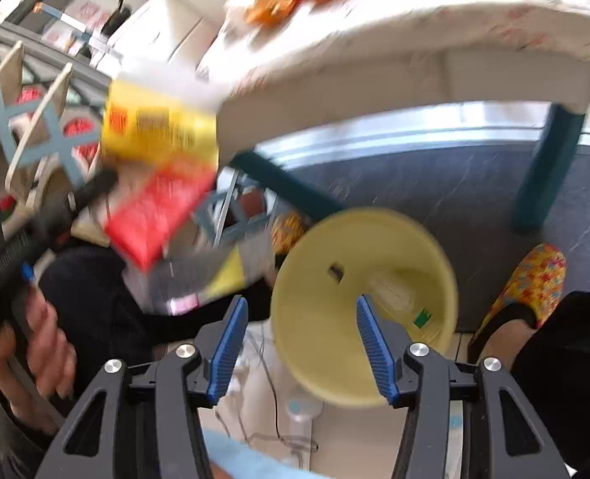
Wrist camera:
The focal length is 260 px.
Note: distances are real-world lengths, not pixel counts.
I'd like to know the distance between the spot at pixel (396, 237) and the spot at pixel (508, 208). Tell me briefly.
It's about 307 millimetres.
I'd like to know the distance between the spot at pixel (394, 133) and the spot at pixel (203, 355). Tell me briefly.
It's about 633 millimetres.
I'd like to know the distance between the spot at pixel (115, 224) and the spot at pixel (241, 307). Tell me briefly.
It's about 95 millimetres.
